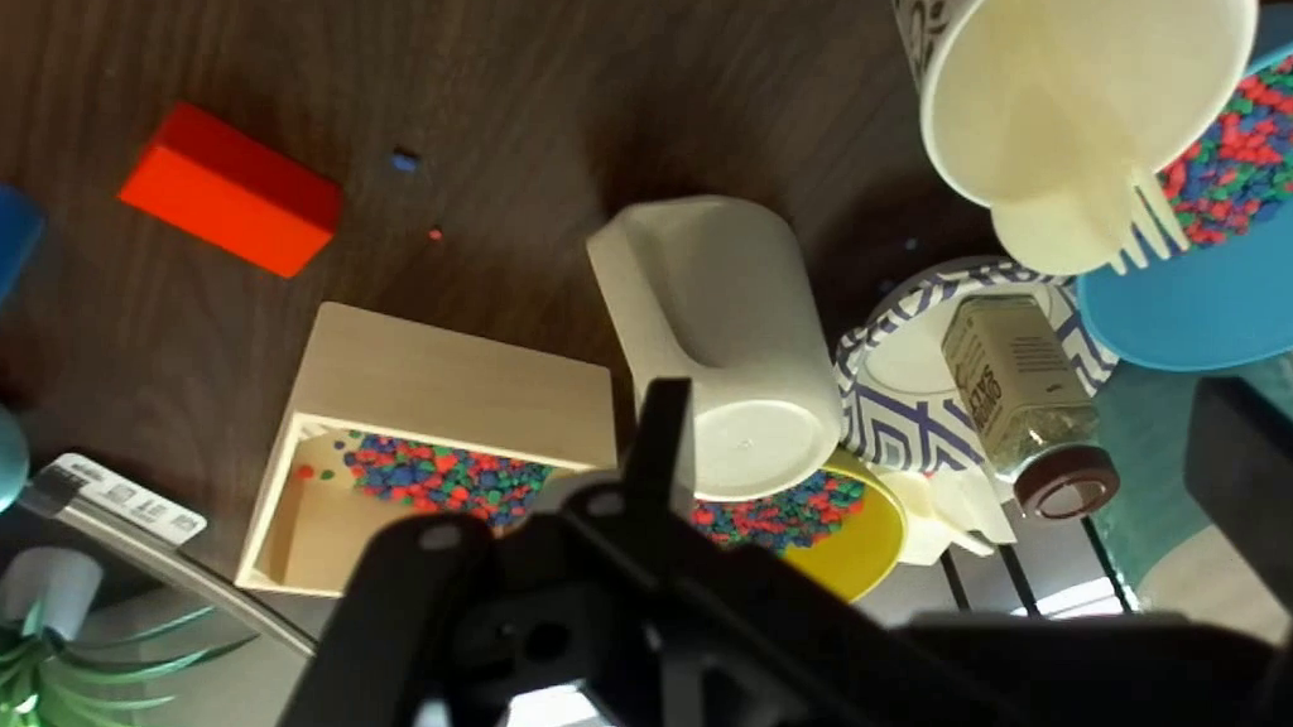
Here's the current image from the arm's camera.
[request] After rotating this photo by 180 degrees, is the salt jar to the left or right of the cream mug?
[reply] Left.
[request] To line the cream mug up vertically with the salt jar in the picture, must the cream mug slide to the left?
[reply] No.
